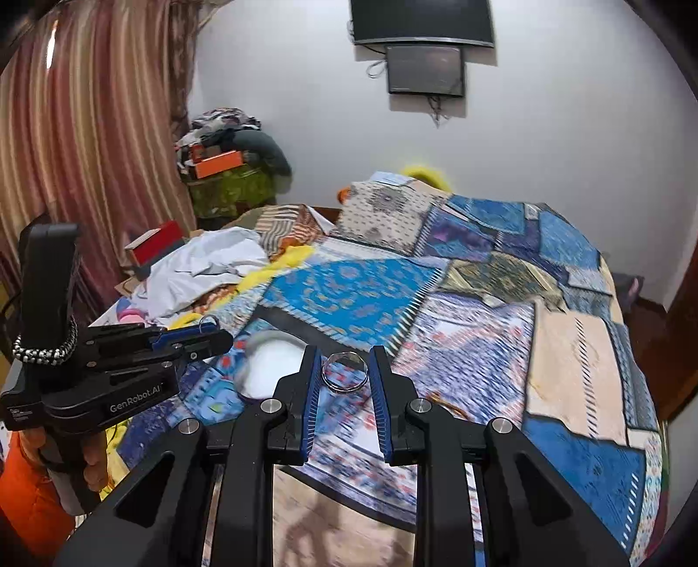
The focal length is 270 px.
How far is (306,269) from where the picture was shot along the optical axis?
43.4cm

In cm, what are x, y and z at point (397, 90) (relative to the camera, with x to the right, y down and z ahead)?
(28.9, -99.6, 106.9)

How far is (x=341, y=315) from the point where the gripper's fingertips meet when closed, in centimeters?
24.2

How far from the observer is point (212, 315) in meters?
0.41

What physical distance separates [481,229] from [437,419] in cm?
71.7

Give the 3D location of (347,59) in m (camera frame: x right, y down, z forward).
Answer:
(0.038, -1.277, 1.099)

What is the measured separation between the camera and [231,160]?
134.1 centimetres

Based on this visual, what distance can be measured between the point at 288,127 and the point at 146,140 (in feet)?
3.18

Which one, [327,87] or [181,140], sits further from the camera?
[181,140]

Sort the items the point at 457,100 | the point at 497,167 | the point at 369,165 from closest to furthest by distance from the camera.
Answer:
the point at 457,100
the point at 497,167
the point at 369,165

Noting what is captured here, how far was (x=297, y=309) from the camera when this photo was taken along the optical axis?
1.214 feet

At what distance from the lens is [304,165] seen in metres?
1.63

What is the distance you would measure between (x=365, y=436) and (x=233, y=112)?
1.84m

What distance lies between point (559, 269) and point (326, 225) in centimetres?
84.3

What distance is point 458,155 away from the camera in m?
1.21

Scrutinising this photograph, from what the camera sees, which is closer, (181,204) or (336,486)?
(336,486)

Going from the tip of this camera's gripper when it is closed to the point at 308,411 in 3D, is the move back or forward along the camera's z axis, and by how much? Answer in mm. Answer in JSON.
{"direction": "back", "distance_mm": 49}

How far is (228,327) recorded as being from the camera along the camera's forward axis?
1.289ft

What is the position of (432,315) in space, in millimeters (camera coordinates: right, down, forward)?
(125, 36, 351)

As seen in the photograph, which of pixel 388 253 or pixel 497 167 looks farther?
pixel 497 167

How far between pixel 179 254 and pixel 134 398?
859 millimetres

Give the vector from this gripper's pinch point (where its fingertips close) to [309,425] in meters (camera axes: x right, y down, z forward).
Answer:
(-0.011, 0.006, -0.053)

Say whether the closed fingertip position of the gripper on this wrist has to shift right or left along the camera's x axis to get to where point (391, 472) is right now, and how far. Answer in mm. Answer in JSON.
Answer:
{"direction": "right", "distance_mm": 37}

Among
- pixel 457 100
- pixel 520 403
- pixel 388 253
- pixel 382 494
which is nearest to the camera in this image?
pixel 382 494

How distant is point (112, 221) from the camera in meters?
1.18

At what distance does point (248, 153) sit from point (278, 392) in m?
1.67

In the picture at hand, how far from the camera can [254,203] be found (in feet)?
5.34
